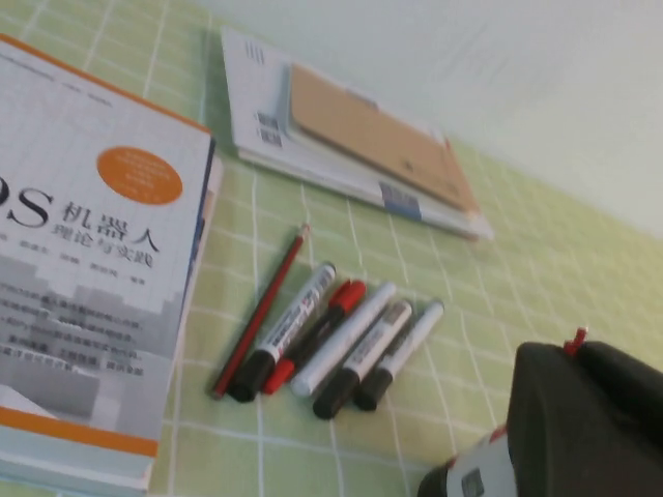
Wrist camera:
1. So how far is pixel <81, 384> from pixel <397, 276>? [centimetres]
30.1 cm
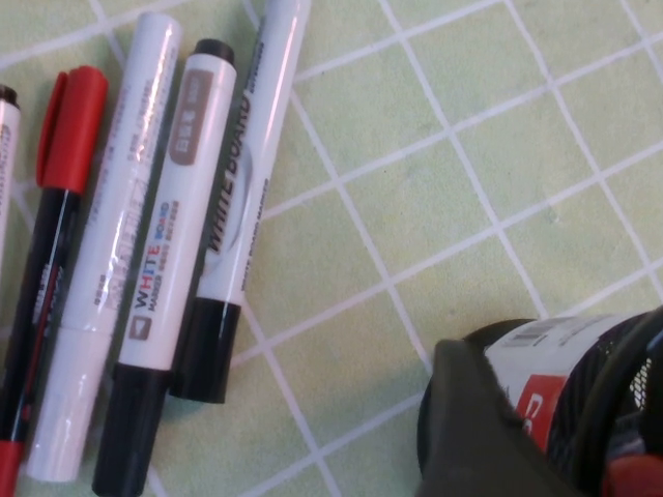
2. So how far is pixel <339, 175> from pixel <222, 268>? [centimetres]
5.6 cm
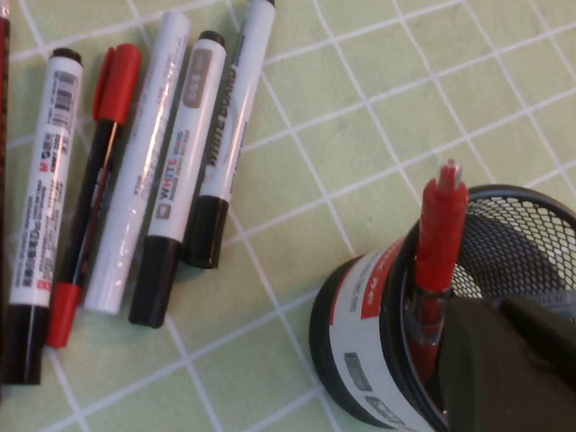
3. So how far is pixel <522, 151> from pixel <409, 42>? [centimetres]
9.0 cm
